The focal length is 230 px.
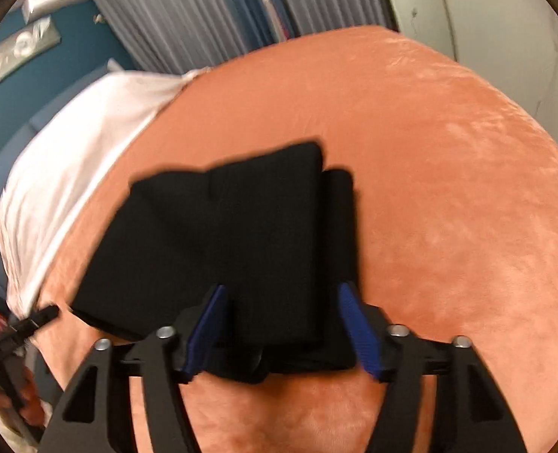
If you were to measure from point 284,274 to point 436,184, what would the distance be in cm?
16.9

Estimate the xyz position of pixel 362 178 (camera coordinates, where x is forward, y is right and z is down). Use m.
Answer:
(0.224, 0.085, -0.049)

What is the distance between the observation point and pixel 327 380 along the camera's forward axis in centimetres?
12.6

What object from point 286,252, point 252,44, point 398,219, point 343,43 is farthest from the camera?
point 252,44

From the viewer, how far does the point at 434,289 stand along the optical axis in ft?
0.44

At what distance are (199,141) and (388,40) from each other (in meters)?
0.75

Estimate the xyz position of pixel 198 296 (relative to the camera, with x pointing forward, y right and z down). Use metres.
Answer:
(0.165, -0.062, 0.054)

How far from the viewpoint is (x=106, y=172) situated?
65.8cm

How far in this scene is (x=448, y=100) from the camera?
0.836 ft

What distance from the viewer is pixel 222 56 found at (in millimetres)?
1566

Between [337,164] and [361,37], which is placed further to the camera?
[361,37]

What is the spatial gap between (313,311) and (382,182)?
0.15 m

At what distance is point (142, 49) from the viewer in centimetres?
145.0

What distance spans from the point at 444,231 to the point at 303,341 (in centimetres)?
14.0

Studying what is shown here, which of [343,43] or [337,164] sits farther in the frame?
[343,43]

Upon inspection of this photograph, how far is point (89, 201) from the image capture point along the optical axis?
0.59 metres

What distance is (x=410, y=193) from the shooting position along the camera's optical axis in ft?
0.63
